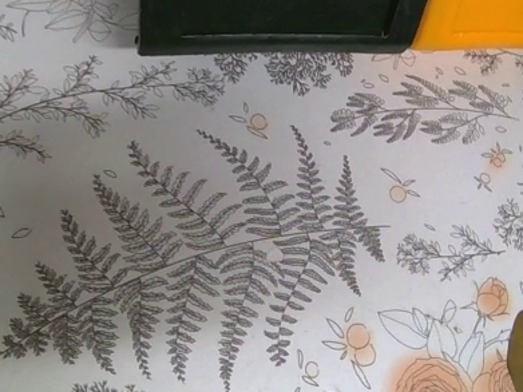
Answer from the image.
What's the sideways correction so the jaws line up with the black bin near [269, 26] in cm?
About 0.9 cm right, I think.
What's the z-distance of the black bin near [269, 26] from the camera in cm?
Depth: 20.5 cm.
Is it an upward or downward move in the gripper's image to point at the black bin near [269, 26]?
Up, in its own frame.
